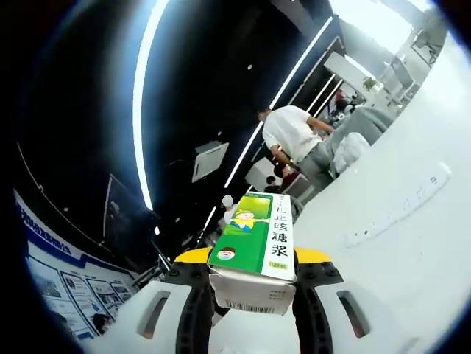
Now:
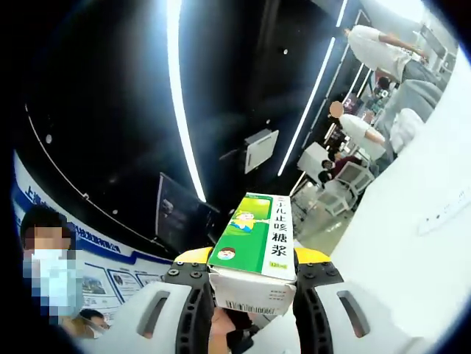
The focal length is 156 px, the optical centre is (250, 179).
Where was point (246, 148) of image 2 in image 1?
[195, 157]
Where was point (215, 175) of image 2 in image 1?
[162, 181]
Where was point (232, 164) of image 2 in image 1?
[179, 172]
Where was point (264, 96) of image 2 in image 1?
[220, 108]
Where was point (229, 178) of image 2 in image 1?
[175, 186]
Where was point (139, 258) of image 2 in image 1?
[88, 262]
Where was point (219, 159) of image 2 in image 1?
[168, 165]
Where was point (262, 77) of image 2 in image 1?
[222, 88]
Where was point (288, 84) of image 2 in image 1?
[246, 98]
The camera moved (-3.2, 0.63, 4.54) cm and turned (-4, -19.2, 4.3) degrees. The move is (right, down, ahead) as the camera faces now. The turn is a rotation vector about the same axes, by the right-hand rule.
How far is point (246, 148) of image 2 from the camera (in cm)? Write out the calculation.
In image 1: (195, 157)
Lens distortion: small
Without the rotation = (195, 157) rotated by (4, 19.2, -4.3) degrees = (247, 149)
Parallax in x = 247 - 246 = 1 px, too small to triangulate
Estimated depth ≈ 333.2 cm
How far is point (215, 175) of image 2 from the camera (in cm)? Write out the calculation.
In image 1: (162, 181)
Lens distortion: too large to triangulate
Estimated depth ≈ 339.0 cm
